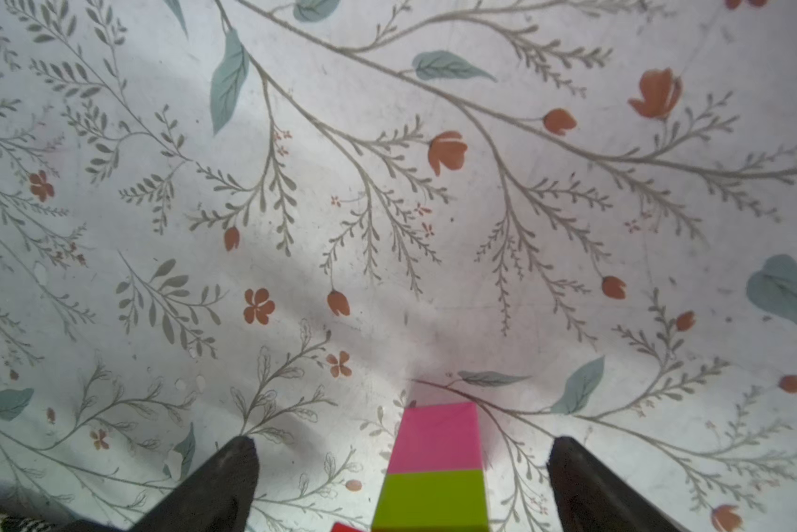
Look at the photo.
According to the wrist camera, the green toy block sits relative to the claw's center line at 0.4 centimeters down.
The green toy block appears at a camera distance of 8.6 centimeters.
